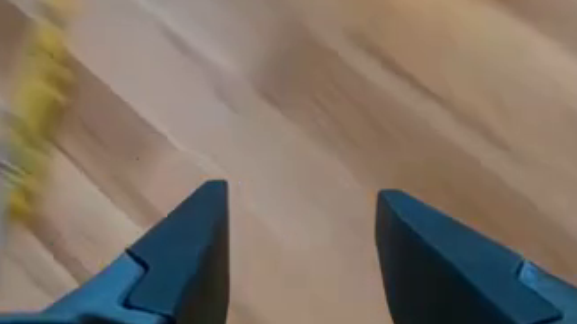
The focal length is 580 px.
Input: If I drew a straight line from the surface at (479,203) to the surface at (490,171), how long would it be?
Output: Around 1.4 centimeters.
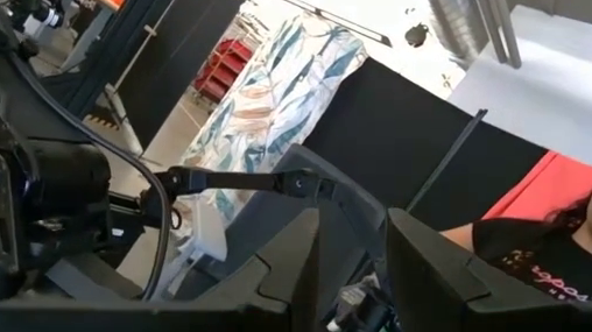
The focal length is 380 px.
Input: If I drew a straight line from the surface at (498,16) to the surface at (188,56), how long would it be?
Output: Around 270.5 centimeters.
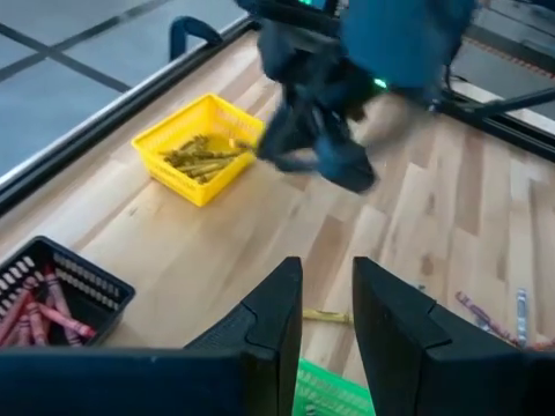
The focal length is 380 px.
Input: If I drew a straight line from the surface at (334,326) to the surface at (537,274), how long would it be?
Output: Around 33.6 centimeters.
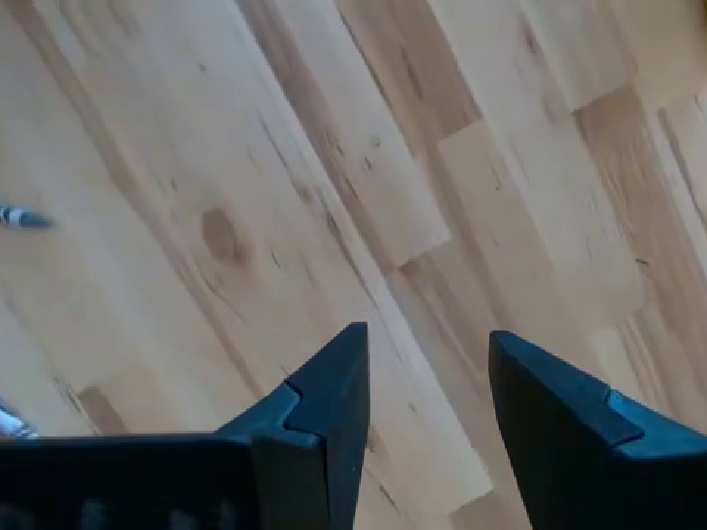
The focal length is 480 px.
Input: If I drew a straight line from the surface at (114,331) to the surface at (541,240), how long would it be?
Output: Around 23.8 centimeters.
